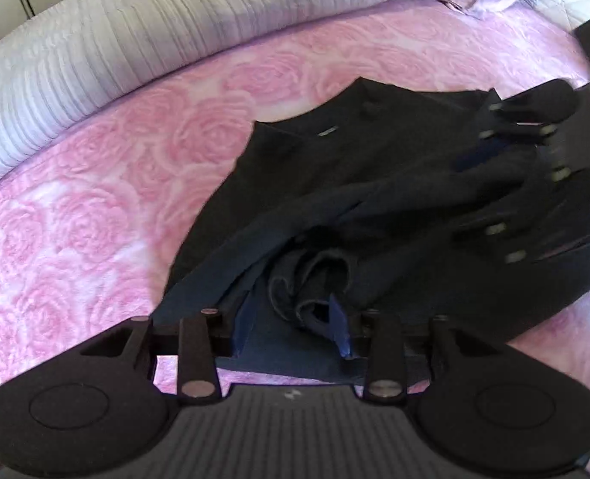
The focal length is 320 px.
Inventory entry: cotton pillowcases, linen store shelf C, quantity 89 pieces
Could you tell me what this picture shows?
A black robotic gripper with blue-tipped fingers is handling a dark garment on a pink rose-patterned bed cover, with part of another gripper at the right.
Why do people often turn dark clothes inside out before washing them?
It helps protect the outer surface from fading and wear.
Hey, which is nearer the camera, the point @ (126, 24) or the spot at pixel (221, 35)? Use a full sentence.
Of the point @ (126, 24) and the spot at pixel (221, 35), the shallower in depth is the point @ (126, 24).
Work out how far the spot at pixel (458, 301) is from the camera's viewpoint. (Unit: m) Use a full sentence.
The spot at pixel (458, 301) lies at roughly 0.249 m from the camera.
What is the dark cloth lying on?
A pink rose-patterned cover
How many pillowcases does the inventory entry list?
89 pieces
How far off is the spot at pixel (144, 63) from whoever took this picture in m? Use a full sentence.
In camera coordinates, the spot at pixel (144, 63) has a depth of 0.388 m.
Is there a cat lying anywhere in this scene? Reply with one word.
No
